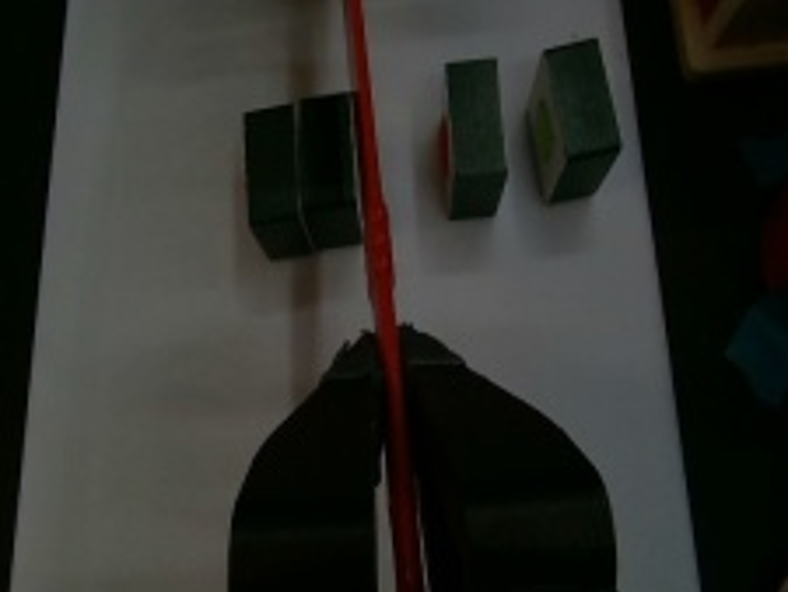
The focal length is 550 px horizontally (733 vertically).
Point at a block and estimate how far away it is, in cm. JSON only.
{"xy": [572, 120], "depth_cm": 20.2}
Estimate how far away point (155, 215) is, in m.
0.25
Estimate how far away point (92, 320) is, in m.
0.24
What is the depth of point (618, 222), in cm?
23.1
